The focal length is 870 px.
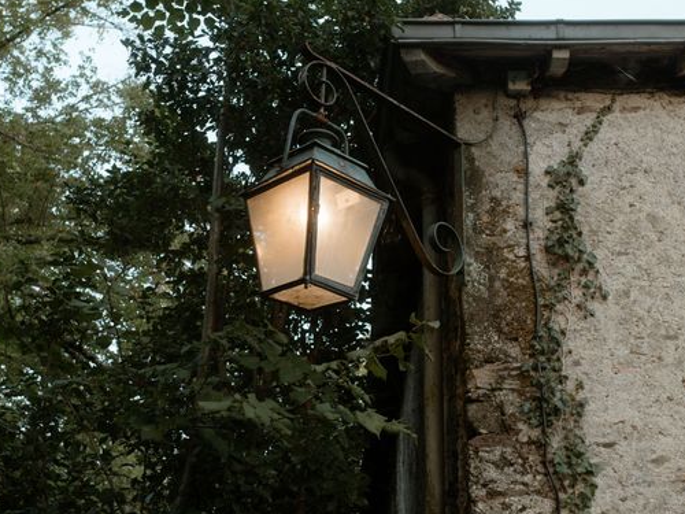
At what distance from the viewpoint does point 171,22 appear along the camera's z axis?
5323 mm

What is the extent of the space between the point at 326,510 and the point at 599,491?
80.0 inches

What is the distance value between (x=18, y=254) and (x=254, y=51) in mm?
4480

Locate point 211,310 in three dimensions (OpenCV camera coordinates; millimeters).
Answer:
(-686, 280, 4538)

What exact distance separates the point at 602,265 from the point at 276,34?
2.53 meters

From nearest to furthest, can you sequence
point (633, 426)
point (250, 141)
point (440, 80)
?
point (633, 426) < point (440, 80) < point (250, 141)

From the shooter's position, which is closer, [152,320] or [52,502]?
[52,502]

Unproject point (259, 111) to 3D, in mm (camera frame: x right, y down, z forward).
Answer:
(-520, -911, 5396)

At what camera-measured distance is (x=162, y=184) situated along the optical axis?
18.6ft

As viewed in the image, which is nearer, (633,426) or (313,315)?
(633,426)

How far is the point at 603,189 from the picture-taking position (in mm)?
4155

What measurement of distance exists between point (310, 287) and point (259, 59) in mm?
2773

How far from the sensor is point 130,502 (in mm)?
4543

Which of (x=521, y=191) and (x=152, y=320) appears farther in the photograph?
(x=152, y=320)

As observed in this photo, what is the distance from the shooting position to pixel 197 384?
387 centimetres

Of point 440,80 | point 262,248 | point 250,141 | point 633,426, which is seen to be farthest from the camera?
point 250,141

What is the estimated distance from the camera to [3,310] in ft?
14.7

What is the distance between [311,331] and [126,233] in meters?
1.43

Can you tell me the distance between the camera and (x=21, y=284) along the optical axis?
13.3 ft

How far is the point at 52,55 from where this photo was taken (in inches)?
482

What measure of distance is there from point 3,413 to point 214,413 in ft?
4.94

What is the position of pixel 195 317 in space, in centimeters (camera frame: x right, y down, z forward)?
(-95, 39, 557)

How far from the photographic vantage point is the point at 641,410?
12.2ft
